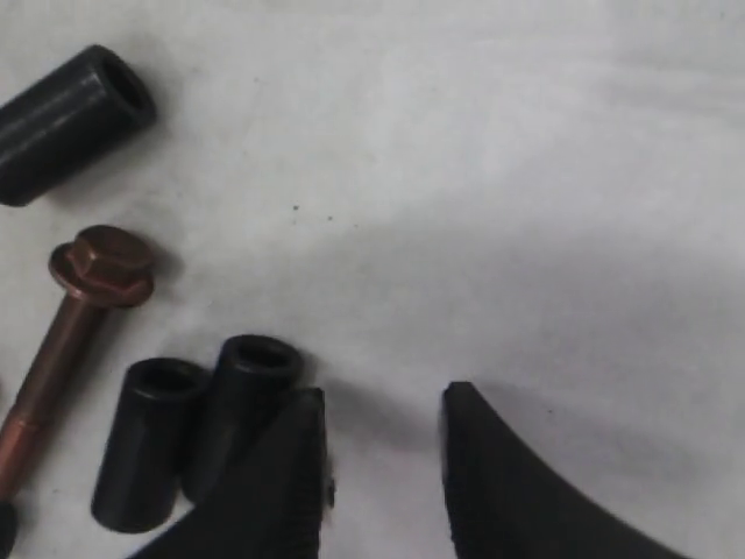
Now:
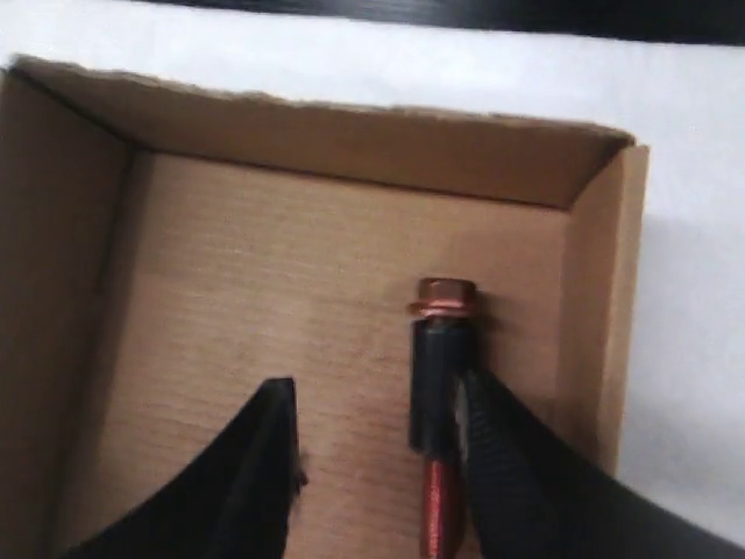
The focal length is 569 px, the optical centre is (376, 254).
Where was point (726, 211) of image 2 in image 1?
out of view
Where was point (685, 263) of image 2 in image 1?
out of view
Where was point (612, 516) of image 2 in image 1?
on the gripper
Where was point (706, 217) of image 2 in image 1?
out of view
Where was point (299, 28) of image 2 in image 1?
out of view
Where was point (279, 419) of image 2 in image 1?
on the gripper
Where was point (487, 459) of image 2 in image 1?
on the gripper
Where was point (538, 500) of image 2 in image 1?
on the gripper
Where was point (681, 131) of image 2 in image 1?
out of view
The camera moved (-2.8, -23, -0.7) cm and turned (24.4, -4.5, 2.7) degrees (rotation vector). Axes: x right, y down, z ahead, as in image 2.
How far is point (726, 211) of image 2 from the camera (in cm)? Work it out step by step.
Match in image 1: out of view, so can't triangulate
Estimated depth: about 15.6 cm
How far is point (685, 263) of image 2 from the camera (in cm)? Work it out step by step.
Match in image 1: out of view, so can't triangulate
Estimated depth: about 15.5 cm
